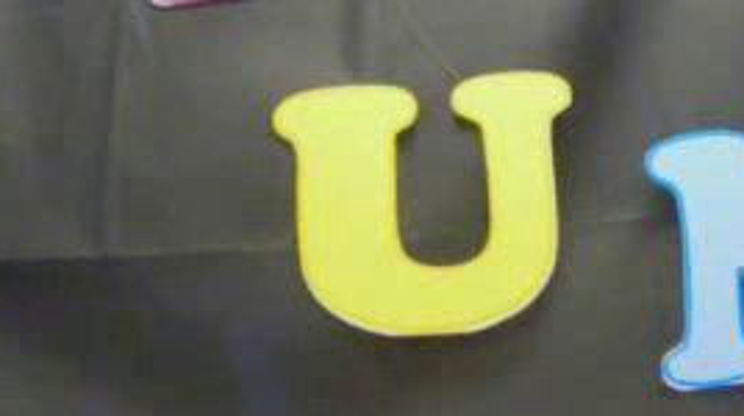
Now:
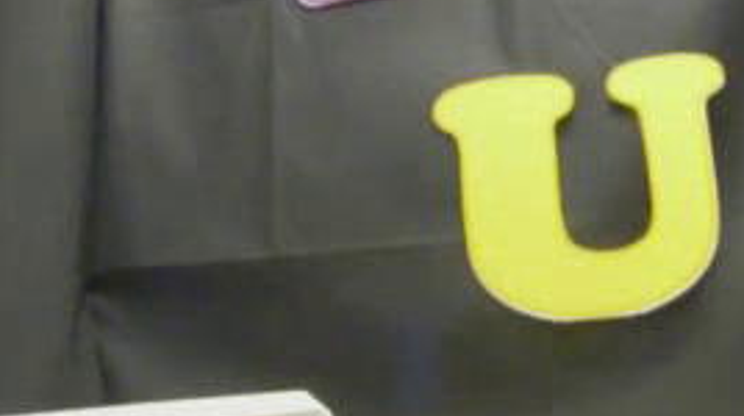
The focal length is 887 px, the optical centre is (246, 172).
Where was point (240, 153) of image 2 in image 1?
[76, 150]
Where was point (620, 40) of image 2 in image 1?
[469, 55]
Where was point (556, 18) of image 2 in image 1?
[405, 30]
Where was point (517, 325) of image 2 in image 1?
[346, 338]
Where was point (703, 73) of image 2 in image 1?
[551, 92]
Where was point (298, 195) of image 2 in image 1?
[131, 195]
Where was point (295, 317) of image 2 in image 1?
[122, 319]
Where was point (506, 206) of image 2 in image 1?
[341, 217]
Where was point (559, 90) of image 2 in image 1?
[403, 102]
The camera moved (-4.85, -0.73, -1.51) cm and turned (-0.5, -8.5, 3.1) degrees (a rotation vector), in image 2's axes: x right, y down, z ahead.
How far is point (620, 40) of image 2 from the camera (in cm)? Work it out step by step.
In image 1: (469, 55)
Lens distortion: too large to triangulate
Depth ≈ 104.3 cm
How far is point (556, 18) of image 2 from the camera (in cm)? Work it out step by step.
In image 1: (405, 30)
Lens distortion: too large to triangulate
Depth ≈ 109.7 cm
